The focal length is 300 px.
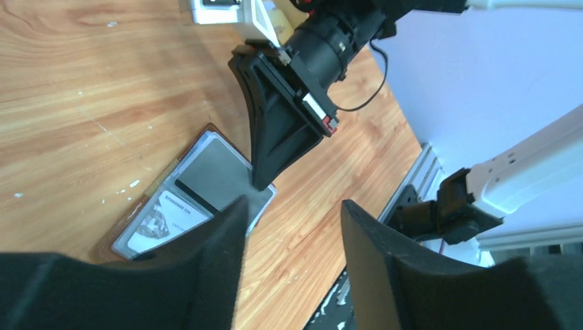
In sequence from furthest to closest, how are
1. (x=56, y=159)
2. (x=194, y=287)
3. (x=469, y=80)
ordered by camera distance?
(x=469, y=80), (x=56, y=159), (x=194, y=287)

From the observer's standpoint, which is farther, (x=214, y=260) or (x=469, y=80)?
(x=469, y=80)

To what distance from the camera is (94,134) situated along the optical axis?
233mm

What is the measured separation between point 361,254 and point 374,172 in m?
0.419

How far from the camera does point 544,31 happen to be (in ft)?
1.760

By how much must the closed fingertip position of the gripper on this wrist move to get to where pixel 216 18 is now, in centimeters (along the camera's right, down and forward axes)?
(-5.7, -12.6, 6.3)

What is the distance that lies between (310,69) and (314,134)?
6.1 centimetres

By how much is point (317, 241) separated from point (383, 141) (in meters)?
0.285

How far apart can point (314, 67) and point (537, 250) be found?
764 mm

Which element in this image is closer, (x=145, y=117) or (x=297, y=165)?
(x=145, y=117)

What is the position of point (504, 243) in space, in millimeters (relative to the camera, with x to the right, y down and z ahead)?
(504, 184, 713)

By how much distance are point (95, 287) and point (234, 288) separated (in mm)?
84

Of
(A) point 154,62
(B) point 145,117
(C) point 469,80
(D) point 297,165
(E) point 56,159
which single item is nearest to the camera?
(E) point 56,159

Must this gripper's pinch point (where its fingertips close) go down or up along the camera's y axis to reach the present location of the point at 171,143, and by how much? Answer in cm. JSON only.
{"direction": "up", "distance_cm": 4.1}

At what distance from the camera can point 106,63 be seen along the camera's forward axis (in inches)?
10.07

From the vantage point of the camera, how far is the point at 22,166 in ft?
0.646

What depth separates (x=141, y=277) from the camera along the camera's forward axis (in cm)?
5.0

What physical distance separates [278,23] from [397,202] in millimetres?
354

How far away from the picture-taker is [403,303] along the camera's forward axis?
0.219 feet

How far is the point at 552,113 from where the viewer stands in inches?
22.98

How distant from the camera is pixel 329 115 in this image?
0.264m

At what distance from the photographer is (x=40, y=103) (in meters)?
0.215

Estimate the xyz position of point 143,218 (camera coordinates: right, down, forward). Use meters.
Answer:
(-0.118, 0.039, 0.227)

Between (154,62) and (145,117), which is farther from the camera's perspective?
(154,62)

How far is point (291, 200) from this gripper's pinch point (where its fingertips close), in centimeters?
20.9

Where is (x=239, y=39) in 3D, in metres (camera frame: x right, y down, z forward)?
(-0.074, -0.165, 0.381)

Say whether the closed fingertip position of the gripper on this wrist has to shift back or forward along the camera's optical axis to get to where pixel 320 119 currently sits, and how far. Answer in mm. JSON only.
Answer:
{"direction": "forward", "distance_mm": 112}
